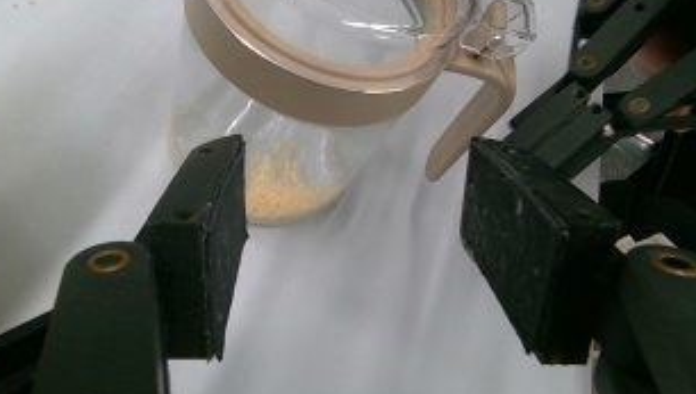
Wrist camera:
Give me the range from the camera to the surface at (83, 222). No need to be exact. Close to 17 cm.
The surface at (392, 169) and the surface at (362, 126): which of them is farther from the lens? Probably the surface at (392, 169).
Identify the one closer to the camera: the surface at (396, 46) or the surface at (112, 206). The surface at (396, 46), it seems.
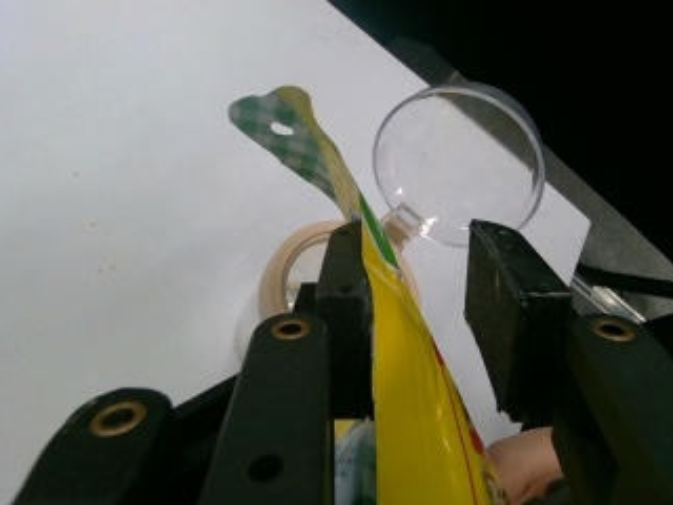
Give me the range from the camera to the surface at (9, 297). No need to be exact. Close to 26 cm.
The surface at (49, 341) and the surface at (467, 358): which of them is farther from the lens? Probably the surface at (467, 358).
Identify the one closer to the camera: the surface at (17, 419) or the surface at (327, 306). The surface at (327, 306), it seems.
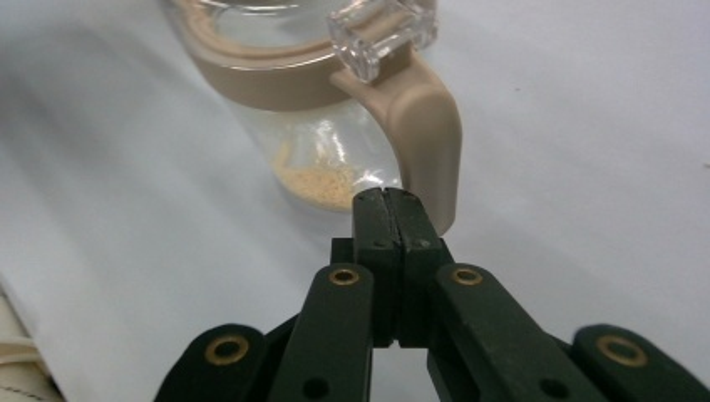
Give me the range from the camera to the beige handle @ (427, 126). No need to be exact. Close to 9 cm.
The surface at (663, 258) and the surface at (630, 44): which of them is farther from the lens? Probably the surface at (630, 44).
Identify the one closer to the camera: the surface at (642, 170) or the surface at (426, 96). The surface at (426, 96), it seems.
